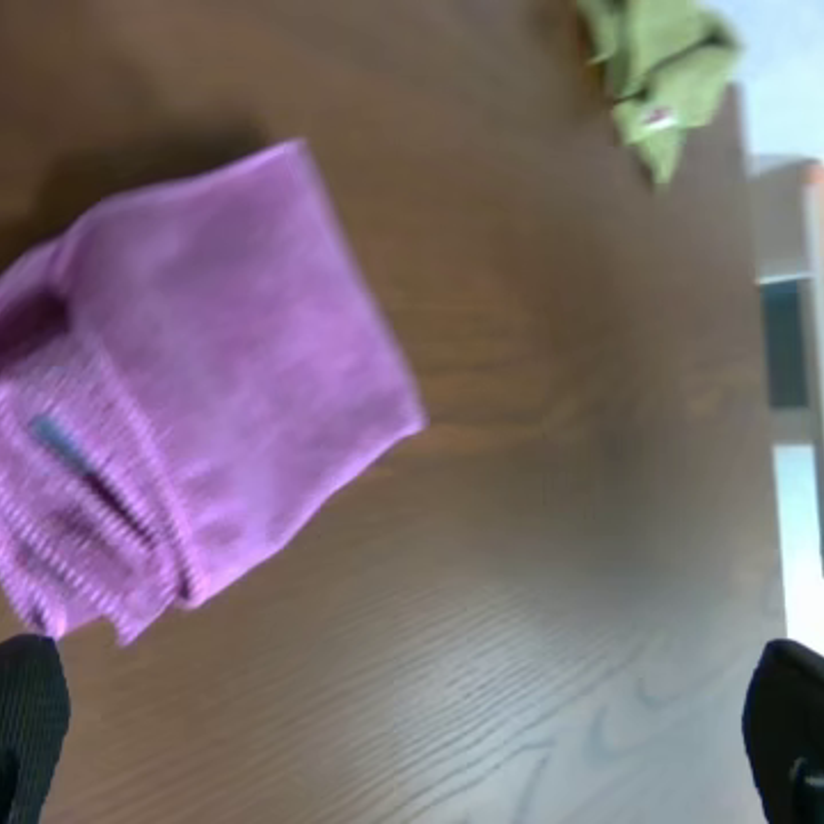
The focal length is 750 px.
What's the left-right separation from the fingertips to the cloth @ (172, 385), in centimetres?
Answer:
6.4 centimetres to the left
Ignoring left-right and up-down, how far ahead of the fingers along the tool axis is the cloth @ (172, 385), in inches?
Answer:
4.8 inches
